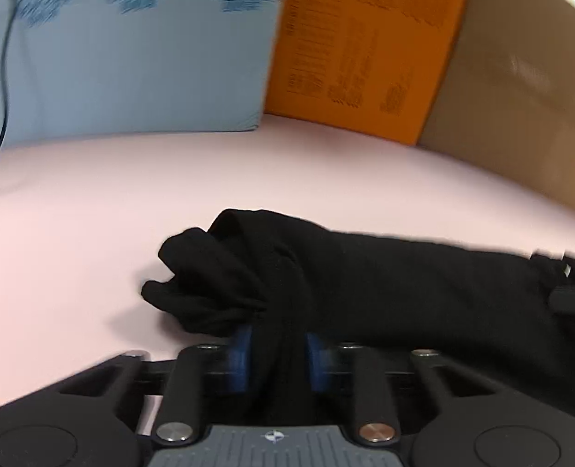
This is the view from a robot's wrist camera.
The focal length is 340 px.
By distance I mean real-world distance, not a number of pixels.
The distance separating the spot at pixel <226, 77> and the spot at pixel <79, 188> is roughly 17.0 centimeters.
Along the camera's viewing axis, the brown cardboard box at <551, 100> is 32.3 centimeters out.
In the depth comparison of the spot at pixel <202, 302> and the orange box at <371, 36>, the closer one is the spot at pixel <202, 302>.
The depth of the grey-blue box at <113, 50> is 24.4 centimeters.
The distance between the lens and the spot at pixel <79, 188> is 22.3 centimeters.
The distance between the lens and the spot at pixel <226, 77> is 30.3 centimeters.
